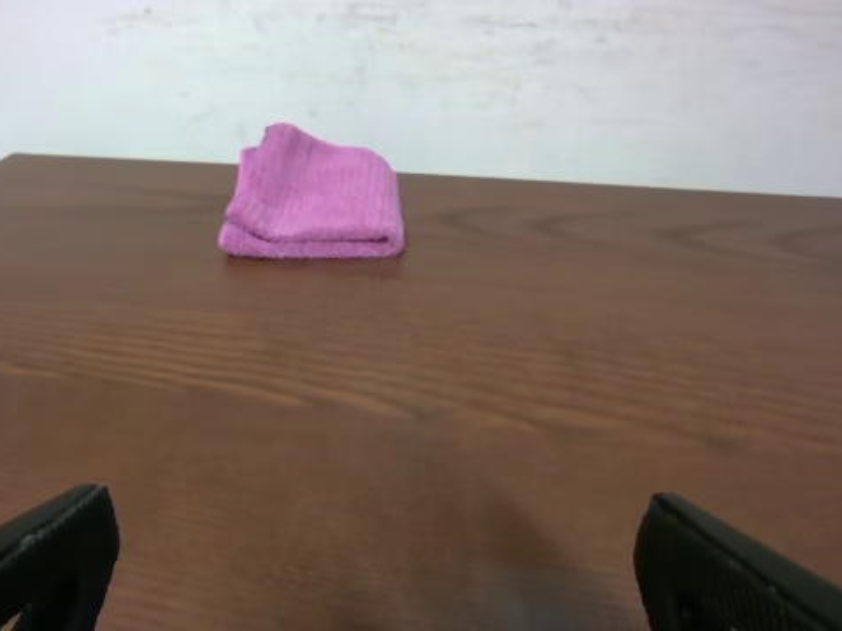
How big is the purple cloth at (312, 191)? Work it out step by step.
Actual span ≈ 14.1 cm
Edges: (235, 191), (397, 191)
Span in the image = 397 - 235 = 162 px
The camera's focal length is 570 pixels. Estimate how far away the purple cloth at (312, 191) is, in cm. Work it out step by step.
Depth = focal length × actual span / span in the image = 570 × 14.1 / 162 = 49.6 cm
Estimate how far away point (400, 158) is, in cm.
64.4
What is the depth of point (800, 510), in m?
0.275
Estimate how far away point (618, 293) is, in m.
0.428
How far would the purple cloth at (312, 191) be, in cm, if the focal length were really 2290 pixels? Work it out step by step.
Depth = focal length × actual span / span in the image = 2290 × 14.1 / 162 = 199.3 cm
